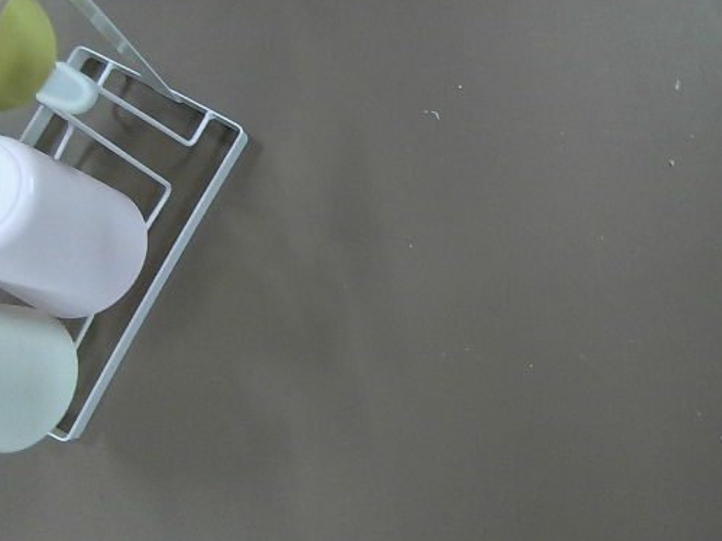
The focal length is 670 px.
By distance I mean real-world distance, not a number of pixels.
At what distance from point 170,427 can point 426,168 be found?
0.755ft

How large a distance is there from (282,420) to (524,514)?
157 millimetres

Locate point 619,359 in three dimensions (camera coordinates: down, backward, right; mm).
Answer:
(55, -412, 161)

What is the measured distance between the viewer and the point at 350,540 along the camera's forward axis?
0.408 meters

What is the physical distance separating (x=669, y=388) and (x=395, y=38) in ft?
0.945

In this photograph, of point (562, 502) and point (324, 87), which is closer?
point (562, 502)

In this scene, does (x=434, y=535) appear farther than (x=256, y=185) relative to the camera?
No

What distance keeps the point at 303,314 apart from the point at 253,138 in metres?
0.122

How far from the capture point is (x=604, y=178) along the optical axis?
430mm

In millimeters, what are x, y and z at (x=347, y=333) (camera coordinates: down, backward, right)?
(40, -426, -8)

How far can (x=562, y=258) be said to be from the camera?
424 millimetres

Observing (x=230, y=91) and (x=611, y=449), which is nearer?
(x=611, y=449)

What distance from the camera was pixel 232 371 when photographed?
427mm

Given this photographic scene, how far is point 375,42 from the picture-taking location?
0.454m

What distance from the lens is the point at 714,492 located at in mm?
397

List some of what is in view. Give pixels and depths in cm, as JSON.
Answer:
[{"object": "cup rack", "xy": [210, 196], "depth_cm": 44.4}]

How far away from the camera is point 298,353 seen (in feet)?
1.399

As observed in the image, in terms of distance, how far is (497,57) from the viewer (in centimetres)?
44.7
